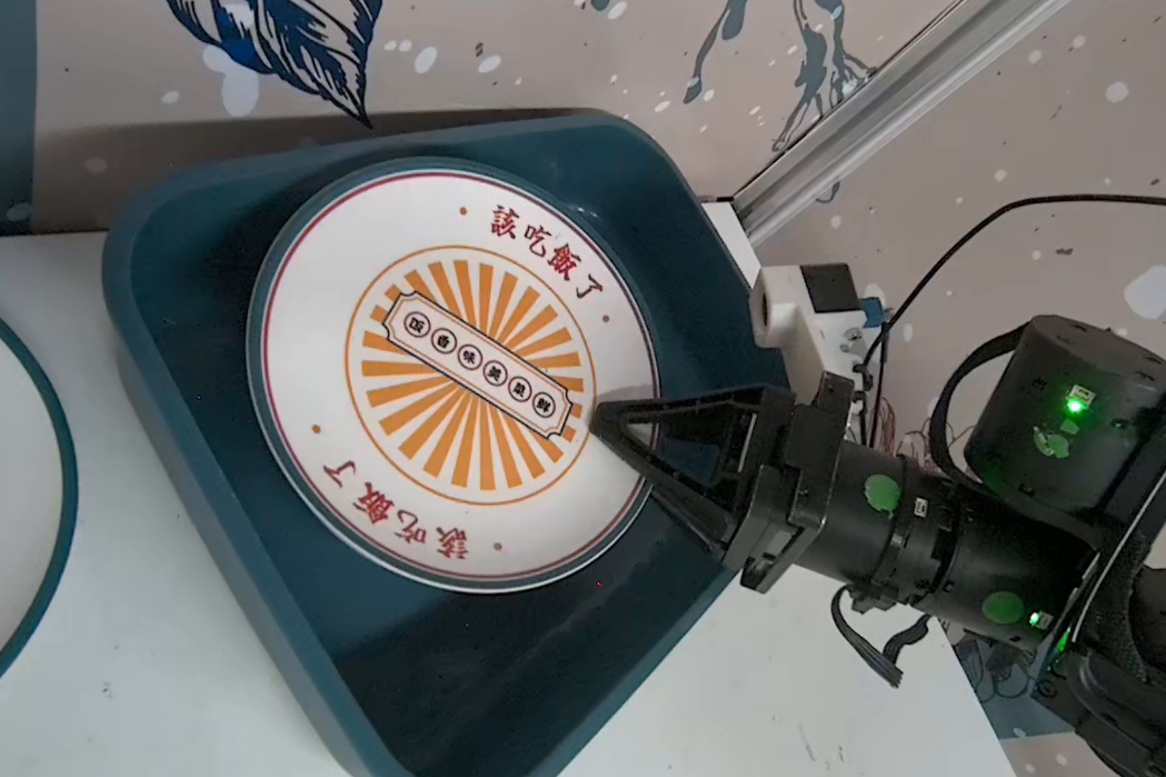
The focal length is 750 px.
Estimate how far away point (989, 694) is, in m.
0.679
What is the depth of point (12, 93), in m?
0.270
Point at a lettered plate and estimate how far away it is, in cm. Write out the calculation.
Position in the image: (445, 315)
Opposite edges: (423, 581), (476, 169)
Size in the image = √((476 − 423)² + (581 − 169)²) = 415 px
True size ≈ 18.8 cm
Depth = focal length × true size / size in the image = 750 × 18.8 / 415 = 34.0 cm
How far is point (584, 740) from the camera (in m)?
0.283
